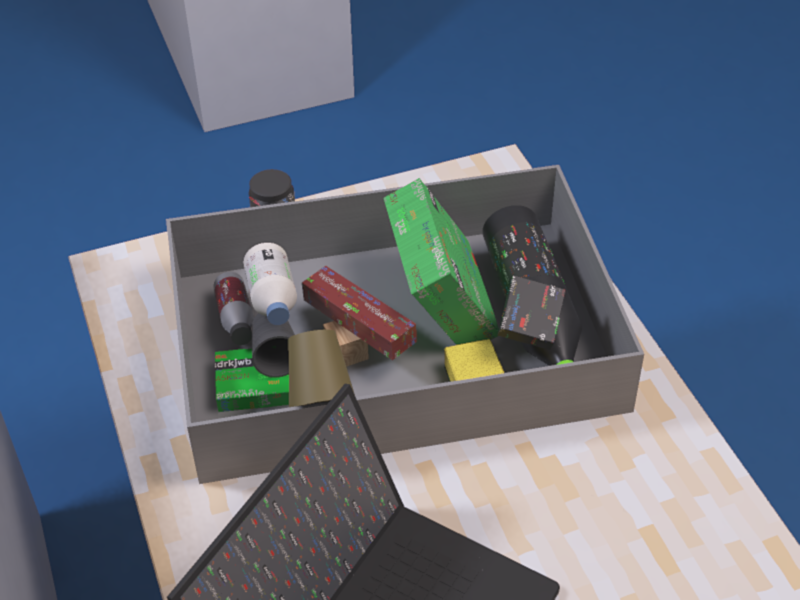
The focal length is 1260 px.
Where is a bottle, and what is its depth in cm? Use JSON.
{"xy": [270, 282], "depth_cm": 172.3}
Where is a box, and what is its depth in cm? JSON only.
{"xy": [440, 265], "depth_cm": 170.8}
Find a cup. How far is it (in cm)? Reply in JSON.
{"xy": [264, 350], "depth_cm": 178.0}
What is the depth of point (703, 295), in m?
2.774
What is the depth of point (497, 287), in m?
1.910
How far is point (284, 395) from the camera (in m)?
1.736
